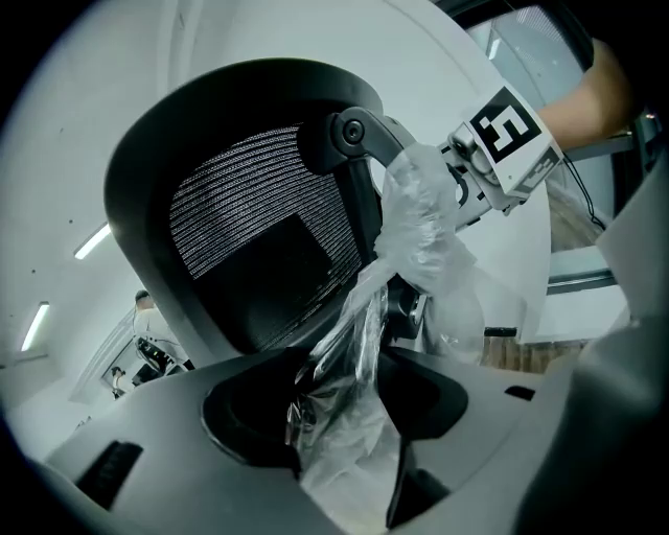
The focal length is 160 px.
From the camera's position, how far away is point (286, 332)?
72.9 cm

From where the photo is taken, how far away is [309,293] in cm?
82.7

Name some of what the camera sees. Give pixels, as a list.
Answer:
- plastic-wrapped armrest (418, 240)

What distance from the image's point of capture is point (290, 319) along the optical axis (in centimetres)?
74.9
